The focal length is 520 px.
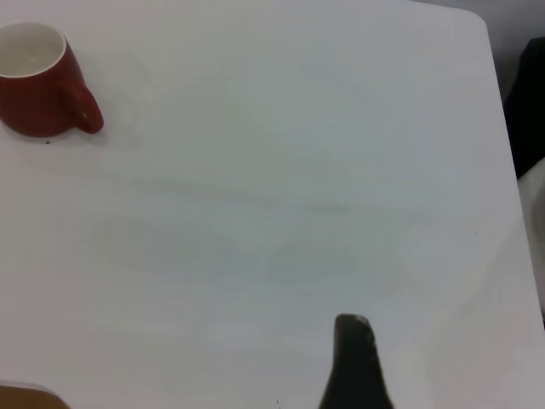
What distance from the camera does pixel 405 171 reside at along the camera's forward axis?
581 mm

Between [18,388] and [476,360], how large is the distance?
39.7 centimetres

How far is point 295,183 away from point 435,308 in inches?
7.43

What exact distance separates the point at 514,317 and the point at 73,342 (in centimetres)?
40.7

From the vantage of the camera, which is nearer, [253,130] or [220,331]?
[220,331]

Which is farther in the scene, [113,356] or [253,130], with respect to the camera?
[253,130]

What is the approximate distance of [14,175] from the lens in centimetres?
53.6

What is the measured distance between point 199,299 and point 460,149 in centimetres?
34.7

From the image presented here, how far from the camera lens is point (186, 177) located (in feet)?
1.811

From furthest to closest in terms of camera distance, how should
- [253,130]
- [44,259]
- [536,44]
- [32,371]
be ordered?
1. [536,44]
2. [253,130]
3. [44,259]
4. [32,371]

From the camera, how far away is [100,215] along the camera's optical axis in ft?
1.707

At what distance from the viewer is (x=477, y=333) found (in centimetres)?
48.8

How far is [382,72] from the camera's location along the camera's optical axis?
2.166 ft

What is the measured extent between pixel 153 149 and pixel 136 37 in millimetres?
180

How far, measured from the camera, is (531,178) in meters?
0.610

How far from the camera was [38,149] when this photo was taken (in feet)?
1.821

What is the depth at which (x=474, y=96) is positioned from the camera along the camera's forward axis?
65.1 cm

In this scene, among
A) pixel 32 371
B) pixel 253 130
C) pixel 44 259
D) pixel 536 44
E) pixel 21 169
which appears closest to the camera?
pixel 32 371

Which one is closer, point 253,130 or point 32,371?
point 32,371

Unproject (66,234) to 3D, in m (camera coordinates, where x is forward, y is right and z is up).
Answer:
(0.506, -0.195, -0.025)

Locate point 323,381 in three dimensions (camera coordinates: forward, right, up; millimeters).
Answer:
(454, 48, -150)

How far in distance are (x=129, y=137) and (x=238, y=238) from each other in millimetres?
172

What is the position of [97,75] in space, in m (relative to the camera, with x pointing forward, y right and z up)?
(0.617, -0.201, 0.158)
